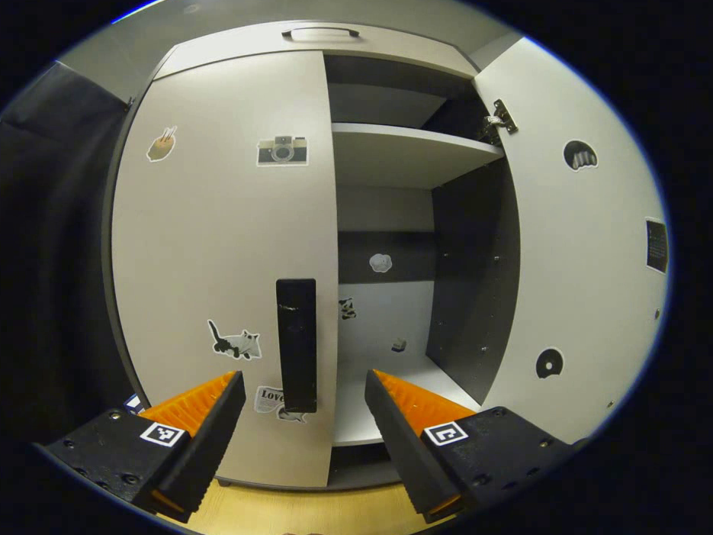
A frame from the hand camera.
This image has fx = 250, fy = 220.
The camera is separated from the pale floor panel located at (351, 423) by 322mm.
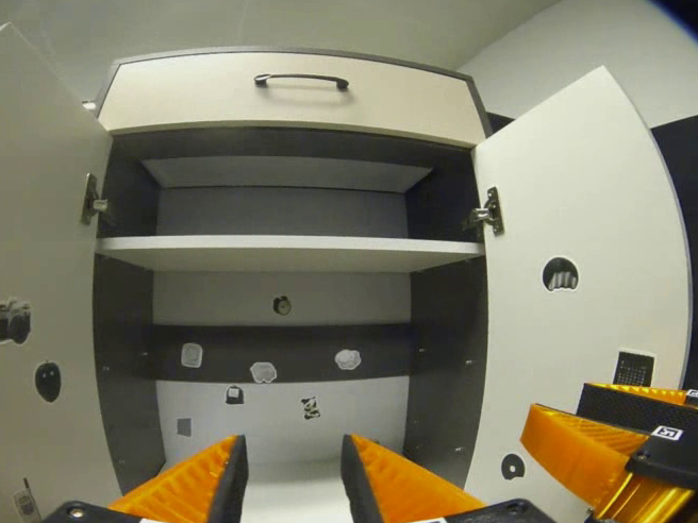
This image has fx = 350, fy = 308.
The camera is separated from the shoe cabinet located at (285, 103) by 358mm.
